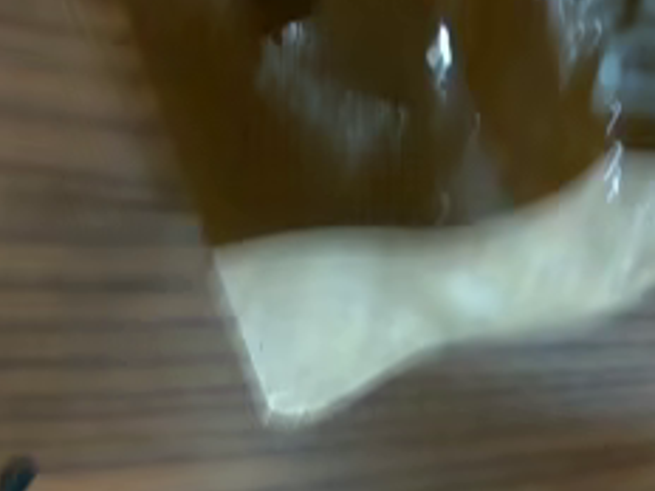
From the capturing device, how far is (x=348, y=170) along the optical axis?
135 millimetres

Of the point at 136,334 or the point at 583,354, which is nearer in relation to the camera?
the point at 136,334

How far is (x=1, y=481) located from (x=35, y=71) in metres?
0.08

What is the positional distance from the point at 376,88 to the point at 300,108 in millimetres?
11

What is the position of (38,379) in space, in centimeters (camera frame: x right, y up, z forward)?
(-4.3, -2.0, 14.4)

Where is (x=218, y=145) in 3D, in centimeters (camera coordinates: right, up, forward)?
(-1.4, 1.3, 12.3)

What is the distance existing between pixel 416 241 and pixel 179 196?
4.3 cm

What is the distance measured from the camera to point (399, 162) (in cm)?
13.7

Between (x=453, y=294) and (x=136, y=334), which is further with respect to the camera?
(x=453, y=294)

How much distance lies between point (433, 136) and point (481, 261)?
0.111 feet

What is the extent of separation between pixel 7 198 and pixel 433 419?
0.11m

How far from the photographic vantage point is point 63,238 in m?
0.13

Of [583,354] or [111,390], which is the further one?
[583,354]

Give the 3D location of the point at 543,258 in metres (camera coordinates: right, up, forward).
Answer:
(0.040, -0.002, 0.167)

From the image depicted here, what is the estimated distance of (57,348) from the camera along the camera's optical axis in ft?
0.46

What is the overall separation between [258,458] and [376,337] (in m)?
0.04

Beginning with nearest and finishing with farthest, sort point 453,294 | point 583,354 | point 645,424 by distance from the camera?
point 453,294 < point 583,354 < point 645,424

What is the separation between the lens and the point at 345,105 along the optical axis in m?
0.12

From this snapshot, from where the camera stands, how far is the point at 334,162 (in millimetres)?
132

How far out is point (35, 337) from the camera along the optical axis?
0.452ft

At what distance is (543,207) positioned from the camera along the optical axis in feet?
0.51

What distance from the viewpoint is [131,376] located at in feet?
0.50

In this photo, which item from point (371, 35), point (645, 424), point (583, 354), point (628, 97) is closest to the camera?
point (371, 35)
